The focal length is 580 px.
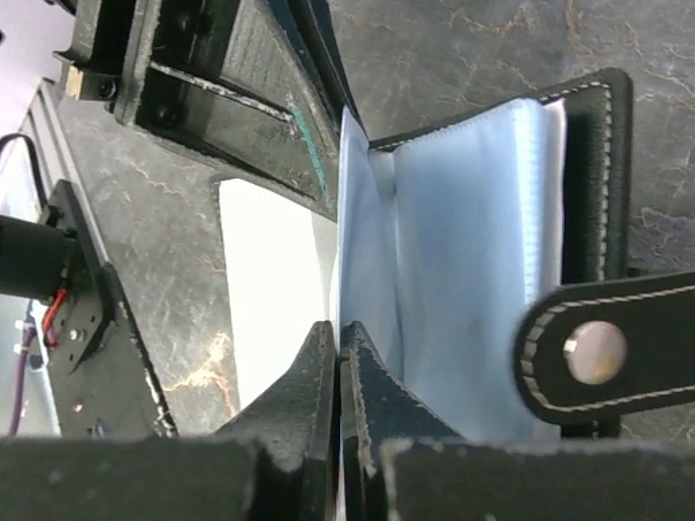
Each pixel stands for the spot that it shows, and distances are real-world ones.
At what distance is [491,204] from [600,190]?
2.3 centimetres

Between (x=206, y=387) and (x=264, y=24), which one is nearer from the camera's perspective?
(x=264, y=24)

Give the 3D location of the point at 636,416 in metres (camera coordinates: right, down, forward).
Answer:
(0.088, 0.048, 0.175)

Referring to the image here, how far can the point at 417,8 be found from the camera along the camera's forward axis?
0.909ft

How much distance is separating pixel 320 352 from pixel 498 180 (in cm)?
5.4

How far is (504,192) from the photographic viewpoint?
0.13 m

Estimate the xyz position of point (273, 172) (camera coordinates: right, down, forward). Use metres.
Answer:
(-0.024, -0.029, 0.190)

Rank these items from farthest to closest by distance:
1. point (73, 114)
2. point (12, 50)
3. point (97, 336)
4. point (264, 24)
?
point (12, 50)
point (73, 114)
point (97, 336)
point (264, 24)

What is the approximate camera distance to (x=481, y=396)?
133mm

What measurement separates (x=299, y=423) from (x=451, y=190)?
78 millimetres

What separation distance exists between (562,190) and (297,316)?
0.340 feet

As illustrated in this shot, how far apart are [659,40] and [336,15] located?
0.18m

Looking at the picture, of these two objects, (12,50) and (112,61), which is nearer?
(112,61)

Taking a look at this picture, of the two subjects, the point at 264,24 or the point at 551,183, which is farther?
the point at 264,24

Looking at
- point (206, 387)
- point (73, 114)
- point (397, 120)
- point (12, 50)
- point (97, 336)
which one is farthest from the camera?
point (12, 50)

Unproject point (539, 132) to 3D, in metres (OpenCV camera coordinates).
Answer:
(0.040, -0.026, 0.120)

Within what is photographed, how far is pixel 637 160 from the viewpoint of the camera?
19.2cm

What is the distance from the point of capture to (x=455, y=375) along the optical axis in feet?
0.46

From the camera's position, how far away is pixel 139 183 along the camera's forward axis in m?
0.45

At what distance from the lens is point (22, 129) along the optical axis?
27.84 inches

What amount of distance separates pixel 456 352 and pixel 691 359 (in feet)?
0.16

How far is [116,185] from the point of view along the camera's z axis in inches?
18.73

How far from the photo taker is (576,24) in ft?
0.71
